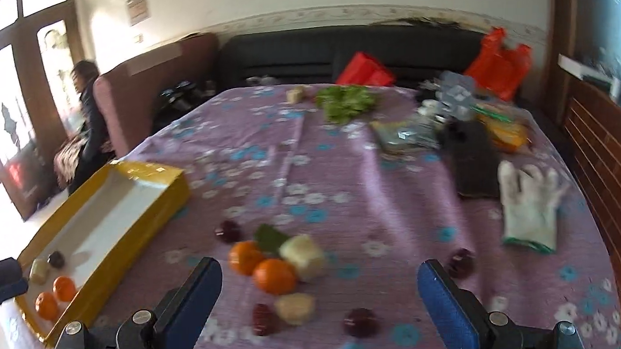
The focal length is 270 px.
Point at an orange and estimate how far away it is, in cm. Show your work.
Pixel: (275, 275)
Edge pixels: (256, 265), (295, 289)
Size in pixels = sqrt((295 - 256)^2 + (289 - 265)^2) = 46 px
Real size: about 4.1 cm
Distance = focal length * real size / size in pixels = 270 * 4.1 / 46 = 24.1 cm
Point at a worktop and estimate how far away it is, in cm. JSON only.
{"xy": [368, 164], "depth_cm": 38.4}
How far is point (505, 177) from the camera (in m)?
0.29
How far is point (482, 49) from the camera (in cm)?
89.4
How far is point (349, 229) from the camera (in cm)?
30.4
